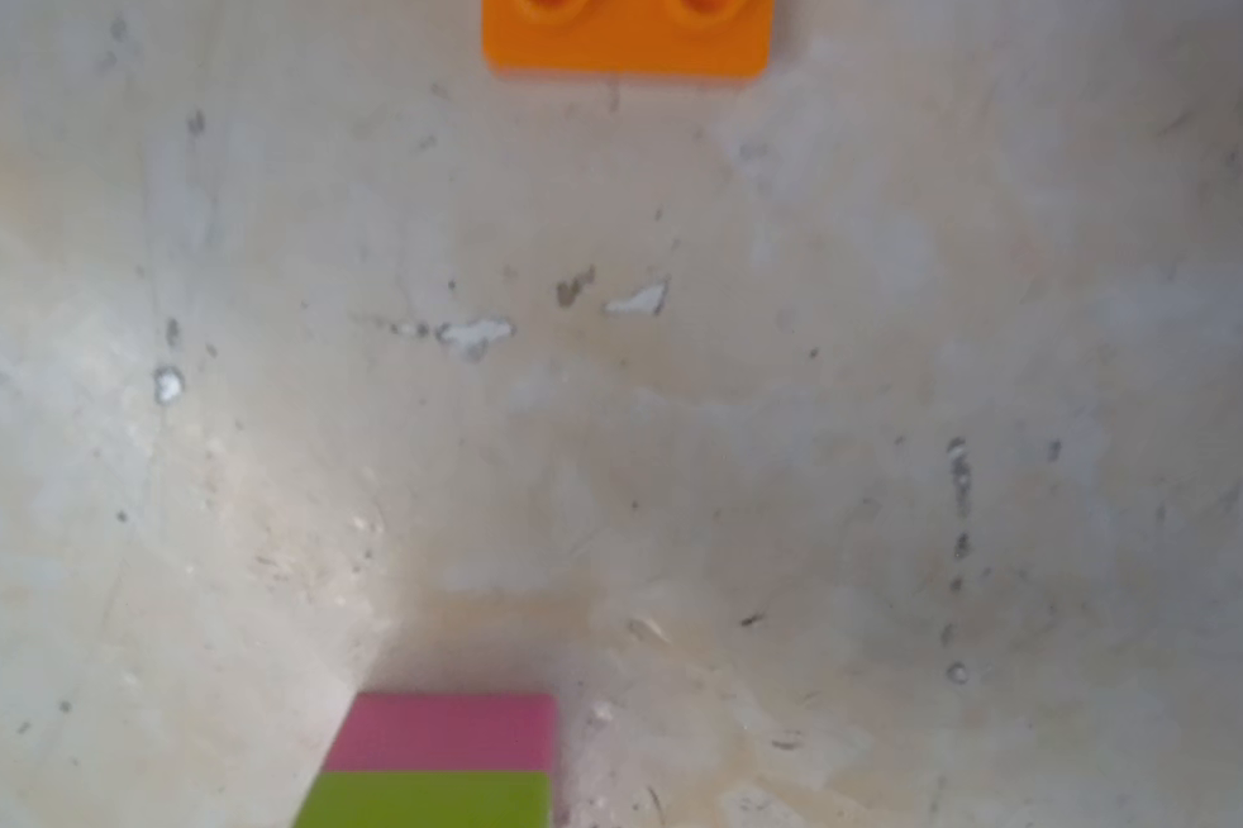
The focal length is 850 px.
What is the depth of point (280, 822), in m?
0.142
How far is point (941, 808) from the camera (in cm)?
13.7
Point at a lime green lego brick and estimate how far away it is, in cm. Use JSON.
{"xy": [382, 821], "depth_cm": 10.2}
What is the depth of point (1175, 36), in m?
0.101
